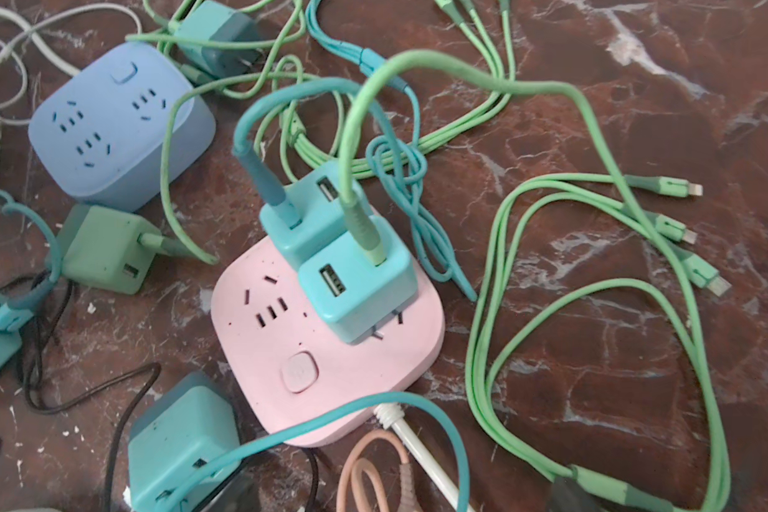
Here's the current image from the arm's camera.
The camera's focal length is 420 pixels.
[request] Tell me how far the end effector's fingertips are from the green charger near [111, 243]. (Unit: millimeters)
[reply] Roughly 222 mm.
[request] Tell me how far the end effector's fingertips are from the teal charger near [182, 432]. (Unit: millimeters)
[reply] Roughly 127 mm.
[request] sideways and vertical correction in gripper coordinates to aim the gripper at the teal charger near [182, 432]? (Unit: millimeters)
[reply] 90 mm left, 58 mm down.
